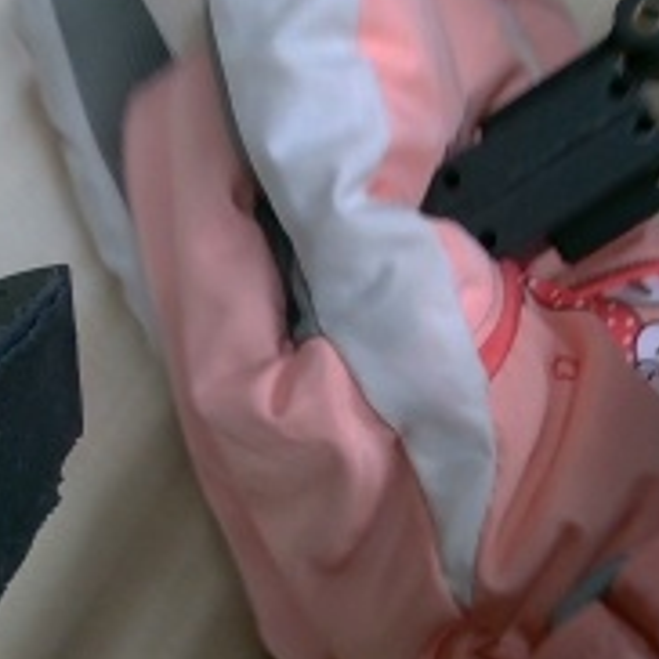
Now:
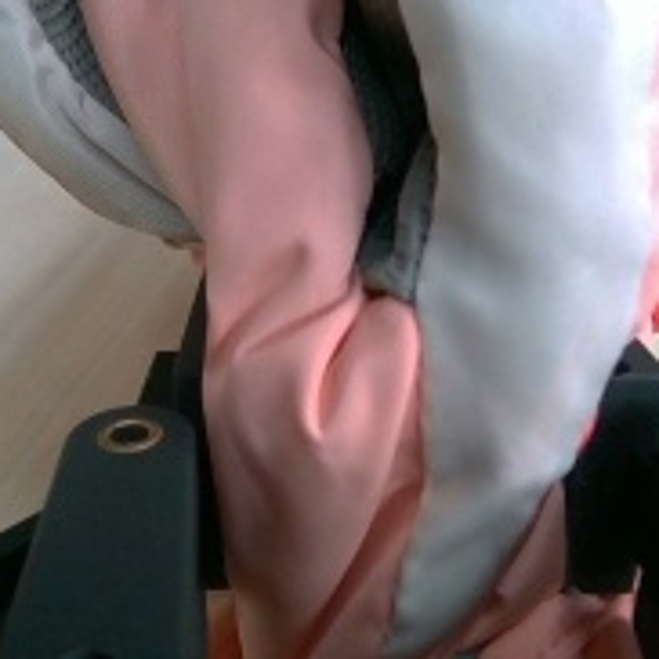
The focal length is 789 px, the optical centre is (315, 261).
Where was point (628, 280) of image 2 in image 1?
moved
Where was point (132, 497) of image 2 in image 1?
on the gripper
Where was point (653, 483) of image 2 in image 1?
on the gripper
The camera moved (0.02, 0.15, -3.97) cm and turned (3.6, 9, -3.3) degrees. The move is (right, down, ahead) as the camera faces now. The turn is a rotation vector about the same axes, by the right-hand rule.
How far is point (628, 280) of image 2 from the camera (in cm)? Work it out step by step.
In image 1: it moved, so can't triangulate
Depth ≈ 6.5 cm
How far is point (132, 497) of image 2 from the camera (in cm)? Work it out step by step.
In image 1: it moves with the camera, so can't triangulate
Depth ≈ 6.4 cm
